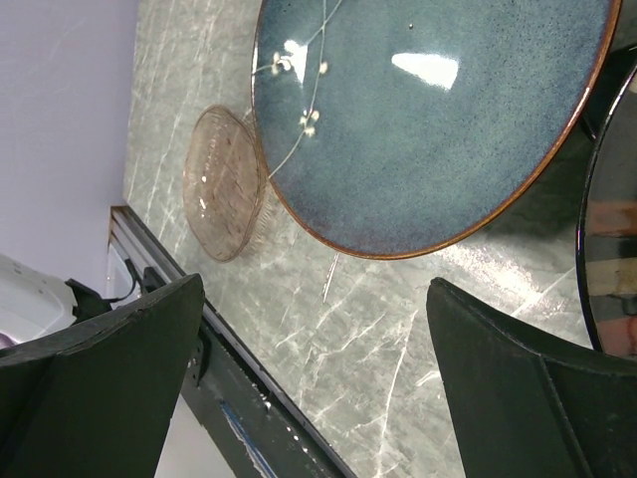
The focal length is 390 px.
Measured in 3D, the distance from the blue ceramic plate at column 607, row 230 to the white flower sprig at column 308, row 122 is 7.1 inches.
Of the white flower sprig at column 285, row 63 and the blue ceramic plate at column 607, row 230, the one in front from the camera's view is the blue ceramic plate.
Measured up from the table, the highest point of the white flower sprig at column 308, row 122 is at 1.6 inches.
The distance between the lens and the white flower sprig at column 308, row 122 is 10.1 inches.
